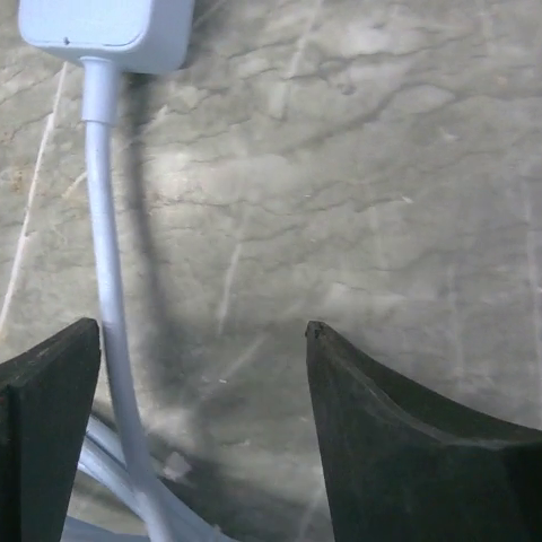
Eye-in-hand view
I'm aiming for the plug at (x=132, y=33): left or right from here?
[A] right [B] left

B

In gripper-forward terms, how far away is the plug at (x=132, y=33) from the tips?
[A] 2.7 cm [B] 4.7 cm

B

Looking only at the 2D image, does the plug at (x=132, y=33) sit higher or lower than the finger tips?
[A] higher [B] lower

A

